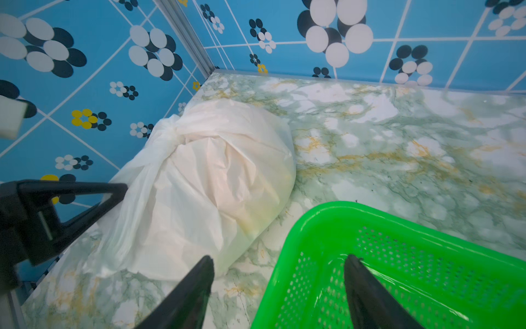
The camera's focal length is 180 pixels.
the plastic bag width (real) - 21.6 cm
